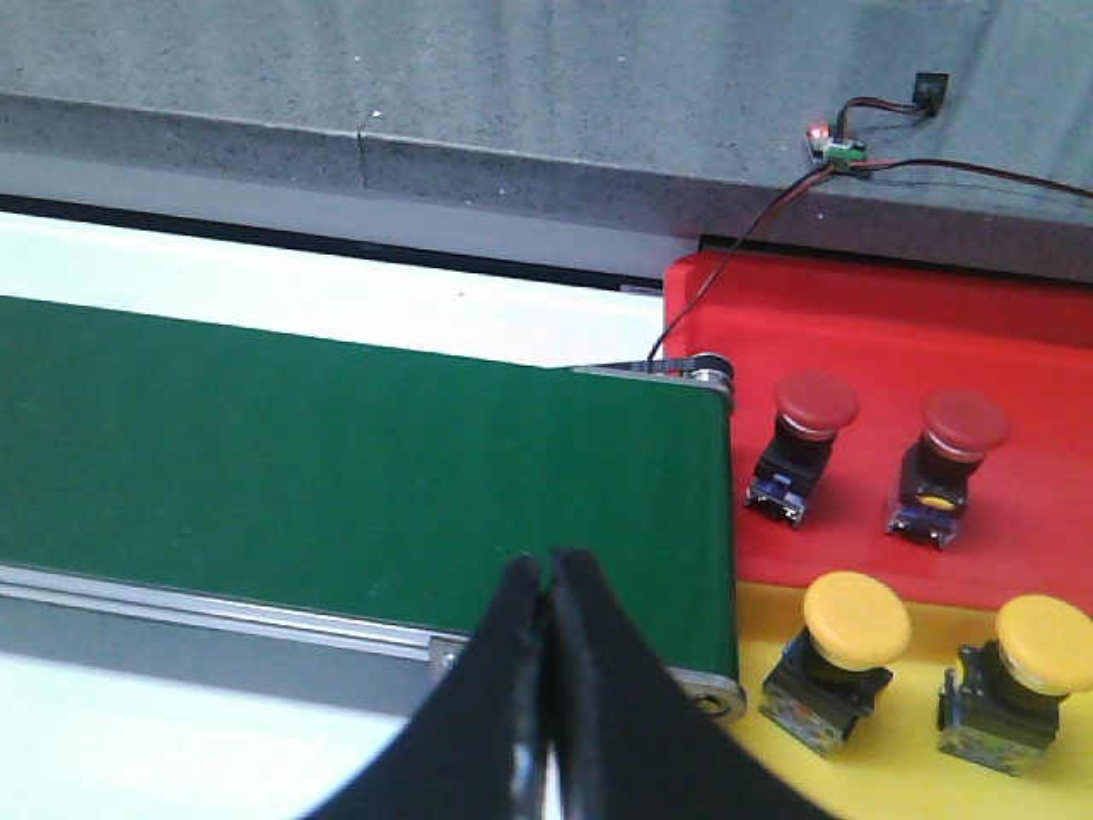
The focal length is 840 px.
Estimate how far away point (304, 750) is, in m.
0.34
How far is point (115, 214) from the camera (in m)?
0.60
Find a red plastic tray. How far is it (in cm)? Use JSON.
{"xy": [905, 333], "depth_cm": 54.4}
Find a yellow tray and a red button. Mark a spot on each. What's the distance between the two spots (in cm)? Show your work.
Yellow tray: at (894, 776), depth ~ 33.9 cm
Red button: at (813, 400), depth ~ 38.7 cm
Difference across the image ~ 15.0 cm
Depth difference = 38.7 - 33.9 = 4.8 cm
Straight-line distance = sqrt(difference across the image**2 + depth difference**2) = sqrt(15.0**2 + 4.8**2) = 15.7 cm
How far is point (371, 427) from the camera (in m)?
0.37
